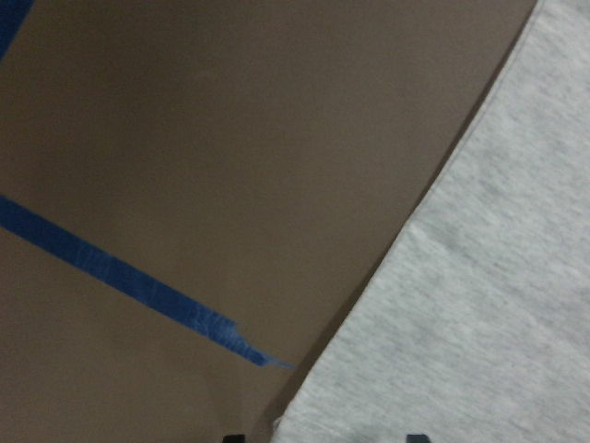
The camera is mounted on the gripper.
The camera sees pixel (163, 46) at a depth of six inches.
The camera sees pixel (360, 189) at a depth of six inches.
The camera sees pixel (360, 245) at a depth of seven inches.
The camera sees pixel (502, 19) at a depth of six inches.
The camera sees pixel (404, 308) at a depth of seven inches.
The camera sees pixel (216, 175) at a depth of six inches.
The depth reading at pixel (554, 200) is seven inches.
